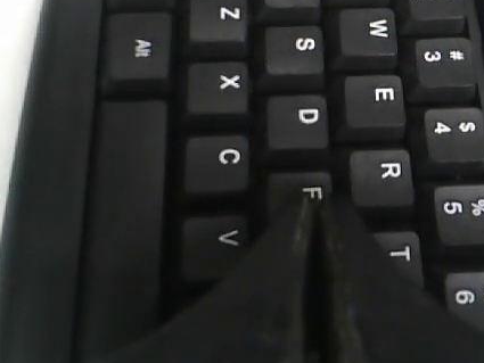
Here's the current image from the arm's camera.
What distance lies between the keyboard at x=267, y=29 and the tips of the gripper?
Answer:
6.0cm
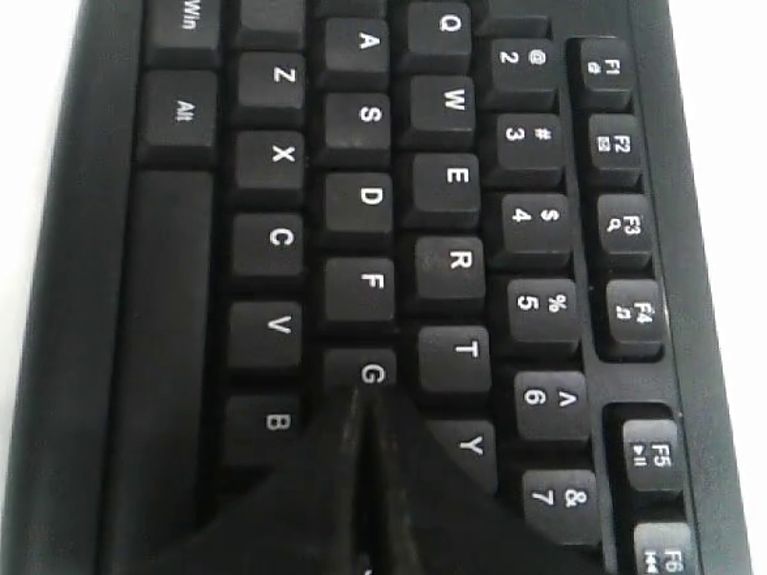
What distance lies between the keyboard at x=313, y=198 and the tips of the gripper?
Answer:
5.7cm
